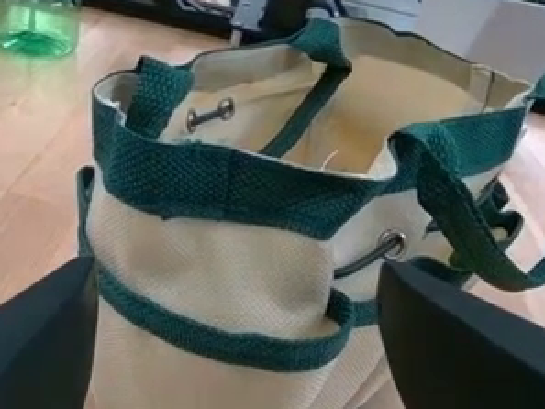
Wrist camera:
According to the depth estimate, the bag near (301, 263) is 0.156 m from the camera.
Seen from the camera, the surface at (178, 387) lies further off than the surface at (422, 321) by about 0.083 m.
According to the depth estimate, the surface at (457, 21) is 0.537 m from the camera.
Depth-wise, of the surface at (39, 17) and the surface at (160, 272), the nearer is the surface at (160, 272).
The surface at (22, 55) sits 0.524 m from the camera.
